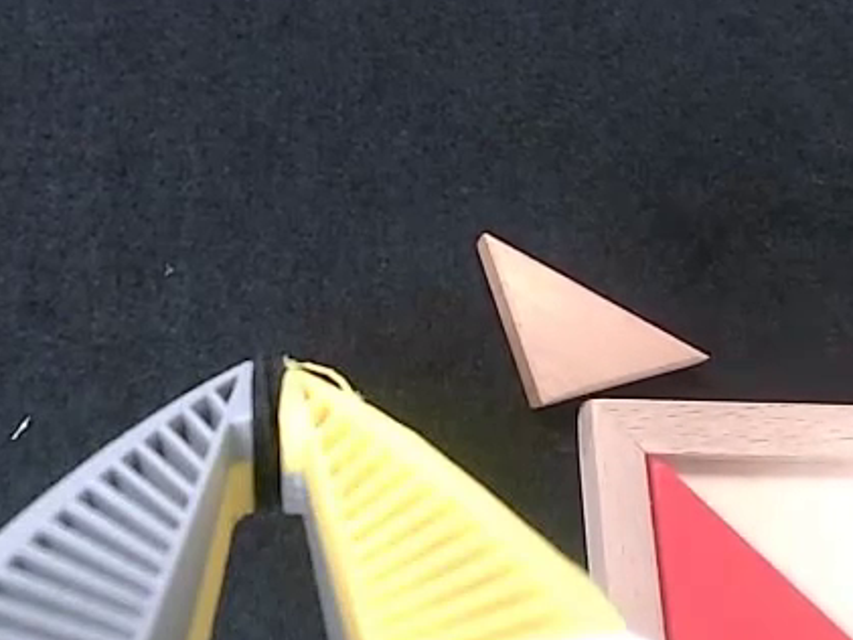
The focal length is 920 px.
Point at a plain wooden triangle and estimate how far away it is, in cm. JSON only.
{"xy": [568, 325], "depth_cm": 17.3}
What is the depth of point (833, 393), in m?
0.180
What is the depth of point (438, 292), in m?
0.182
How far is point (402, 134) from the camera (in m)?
0.194
